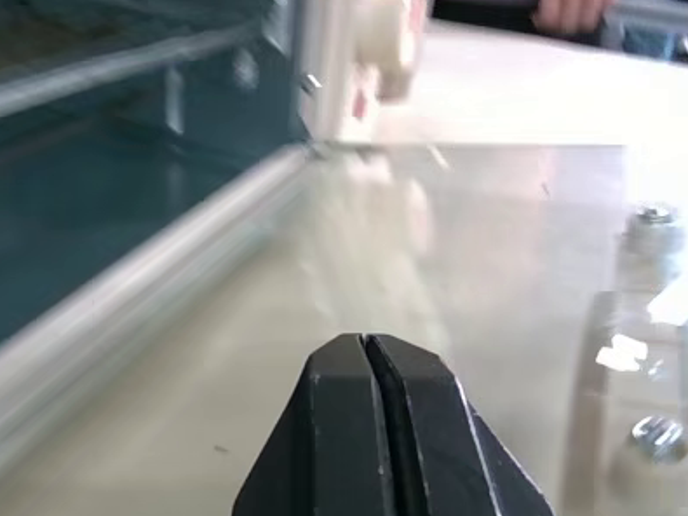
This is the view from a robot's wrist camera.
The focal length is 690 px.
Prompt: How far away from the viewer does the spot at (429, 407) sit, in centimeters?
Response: 7.0

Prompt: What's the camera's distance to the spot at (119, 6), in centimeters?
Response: 35.0

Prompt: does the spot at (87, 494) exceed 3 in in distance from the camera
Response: Yes.

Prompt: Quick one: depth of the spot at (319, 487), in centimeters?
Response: 6.2

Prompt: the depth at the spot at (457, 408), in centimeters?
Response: 7.1

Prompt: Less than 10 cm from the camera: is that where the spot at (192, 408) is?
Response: No.

